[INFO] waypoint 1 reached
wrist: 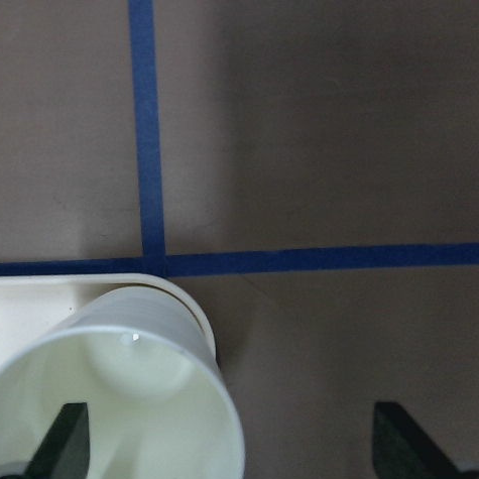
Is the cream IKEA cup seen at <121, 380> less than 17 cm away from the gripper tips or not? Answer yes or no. yes
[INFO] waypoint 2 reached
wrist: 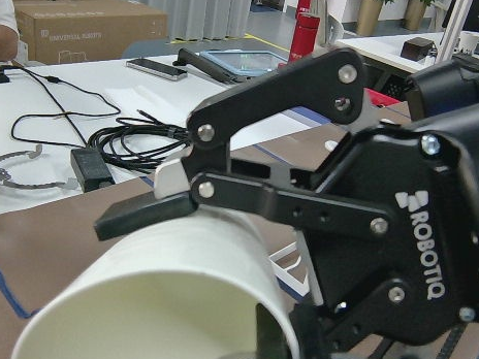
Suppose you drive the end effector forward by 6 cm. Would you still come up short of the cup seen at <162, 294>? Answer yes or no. no
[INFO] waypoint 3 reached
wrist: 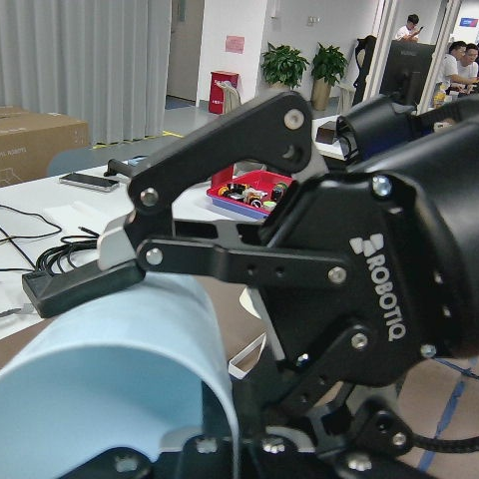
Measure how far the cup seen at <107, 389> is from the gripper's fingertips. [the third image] 5.0 cm
